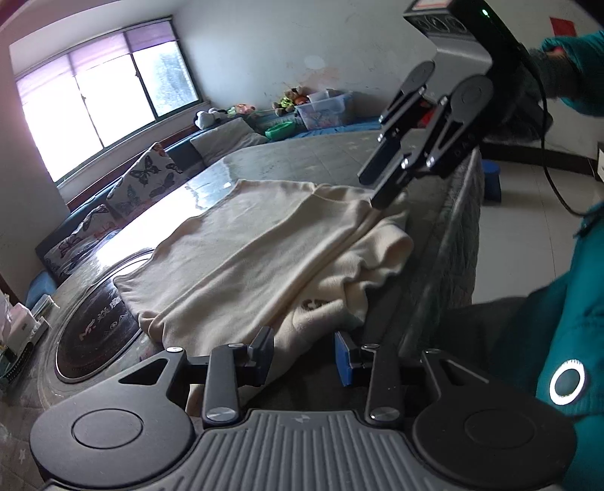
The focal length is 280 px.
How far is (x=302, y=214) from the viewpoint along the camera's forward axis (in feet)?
0.942

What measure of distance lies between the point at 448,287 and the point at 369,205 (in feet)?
0.352

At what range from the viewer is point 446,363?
0.266 ft

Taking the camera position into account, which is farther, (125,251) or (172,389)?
(125,251)

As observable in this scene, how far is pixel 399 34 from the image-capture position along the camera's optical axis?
142.2 centimetres

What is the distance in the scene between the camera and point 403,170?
0.203 metres

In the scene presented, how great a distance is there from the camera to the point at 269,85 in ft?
7.750

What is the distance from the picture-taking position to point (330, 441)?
50 millimetres

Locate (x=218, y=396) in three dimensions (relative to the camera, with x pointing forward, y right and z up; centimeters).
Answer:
(6.7, -2.3, -3.5)

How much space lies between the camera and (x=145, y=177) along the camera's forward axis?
1.788 meters

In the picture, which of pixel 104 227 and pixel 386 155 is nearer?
pixel 386 155

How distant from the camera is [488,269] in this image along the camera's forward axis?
3.223 ft

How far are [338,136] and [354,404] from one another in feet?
1.906

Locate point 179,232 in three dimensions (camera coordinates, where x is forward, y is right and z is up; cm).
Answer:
(39.3, -19.0, 5.1)

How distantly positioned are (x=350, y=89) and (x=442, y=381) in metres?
2.458

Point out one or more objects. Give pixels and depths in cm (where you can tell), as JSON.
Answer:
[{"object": "cream sweater", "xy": [261, 246], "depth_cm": 26.6}, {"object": "bright window", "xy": [110, 102]}]

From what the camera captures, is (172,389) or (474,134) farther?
(474,134)

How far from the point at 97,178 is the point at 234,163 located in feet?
7.824
